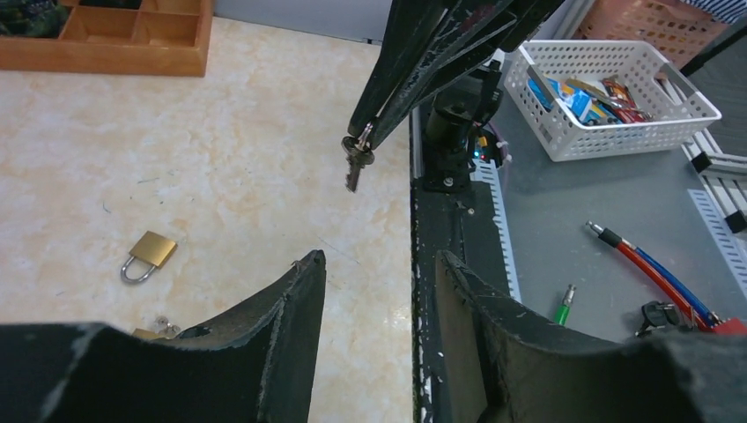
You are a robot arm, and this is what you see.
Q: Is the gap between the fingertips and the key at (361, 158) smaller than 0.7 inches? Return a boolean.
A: False
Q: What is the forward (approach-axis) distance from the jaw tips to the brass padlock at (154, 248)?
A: Approximately 14.9 centimetres.
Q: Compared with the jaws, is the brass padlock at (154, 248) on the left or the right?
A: Left.
